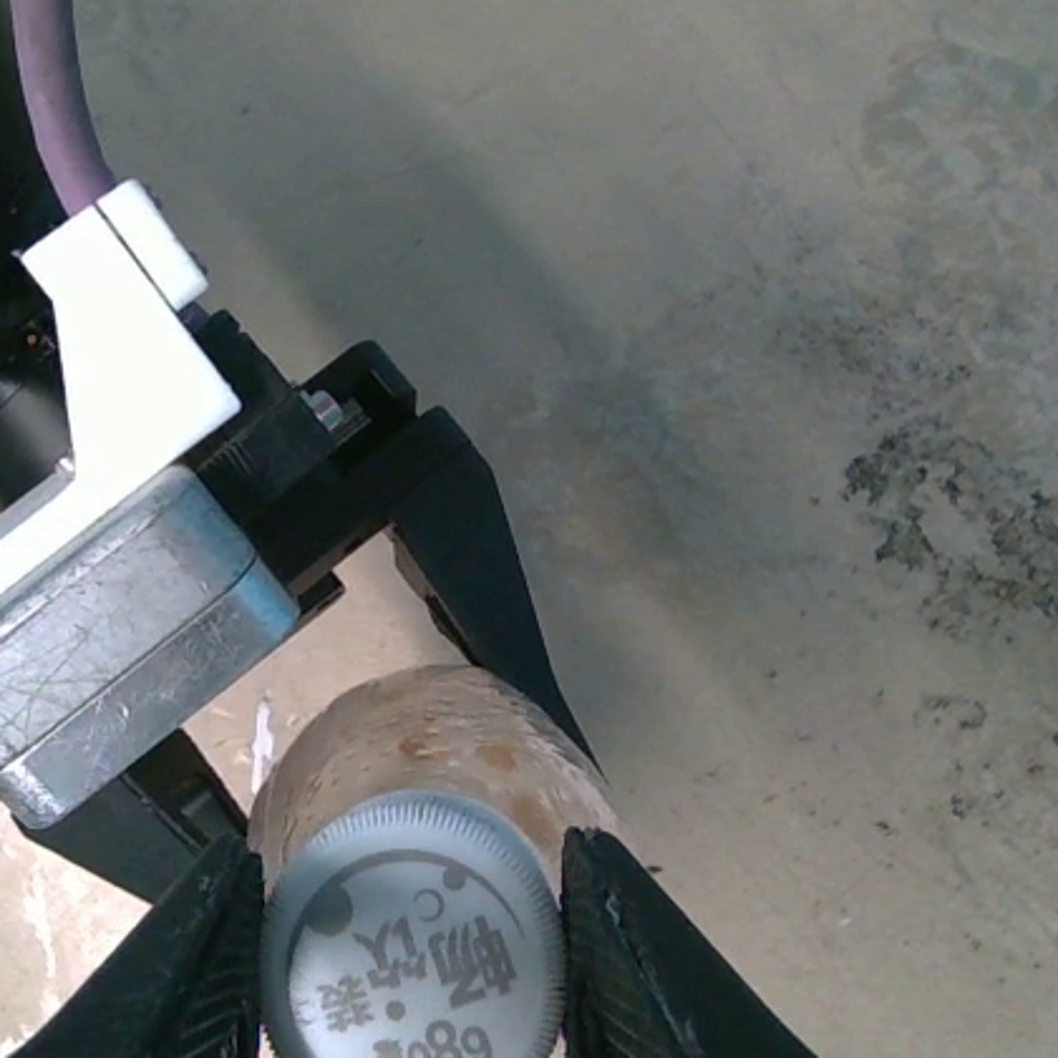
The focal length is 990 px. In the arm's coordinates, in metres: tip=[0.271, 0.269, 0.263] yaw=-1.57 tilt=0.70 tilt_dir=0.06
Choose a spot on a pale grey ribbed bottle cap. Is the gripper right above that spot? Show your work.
Pale grey ribbed bottle cap: at (411, 971)
Where the gripper would land: (413, 884)
Error right in the image ≈ 0.000 m
Error up in the image ≈ -0.007 m
Image right, in the arm's axes = (cos(yaw), sin(yaw)) = (cos(-1.57), sin(-1.57)) = (0.001, -1.000)
Image up, in the arm's axes = (-sin(yaw), cos(yaw)) = (1.000, 0.001)
Move = error right × image right + error up × image up = 0.000 × (0.001, -1.000) + (-0.007) × (1.000, 0.001) = (-0.007, 0.000) m
Target = tip + move = (0.271, 0.269) + (-0.007, 0.000) = (0.264, 0.269) m
Length of the move = √((-0.007)² + 0.000²) = 0.007 m
Lined up (within 0.02 m)? 0.007 < 0.02, so yes
